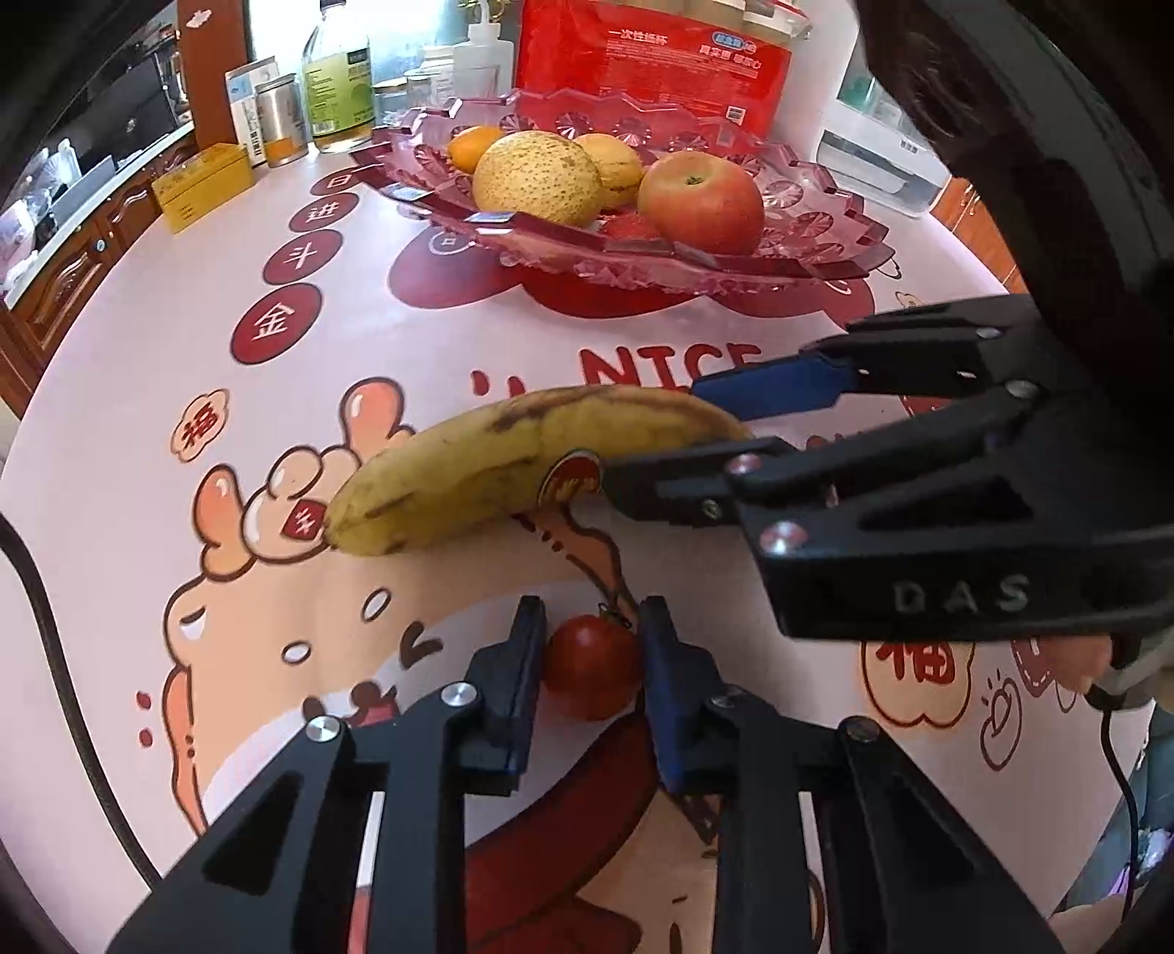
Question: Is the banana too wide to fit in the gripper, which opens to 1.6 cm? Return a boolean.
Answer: True

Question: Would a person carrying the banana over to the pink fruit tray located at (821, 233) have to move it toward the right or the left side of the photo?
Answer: Right.

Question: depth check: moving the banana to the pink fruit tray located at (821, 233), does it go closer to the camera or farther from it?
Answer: Farther.

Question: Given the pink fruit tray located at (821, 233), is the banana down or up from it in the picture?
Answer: Down.

